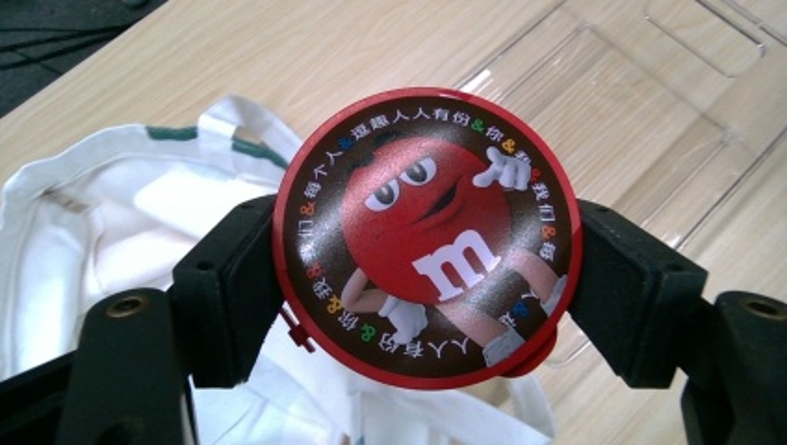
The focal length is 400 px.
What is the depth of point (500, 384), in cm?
27.7
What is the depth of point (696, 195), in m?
0.31
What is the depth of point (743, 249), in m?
0.30
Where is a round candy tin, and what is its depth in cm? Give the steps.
Pixel: (427, 238)
Endpoints: (273, 239), (580, 239)
Apparent size = 580 - 273 = 307 px
Physical size ≈ 5.8 cm
Distance from the camera = focal length * physical size / apparent size = 400 * 5.8 / 307 = 7.6 cm
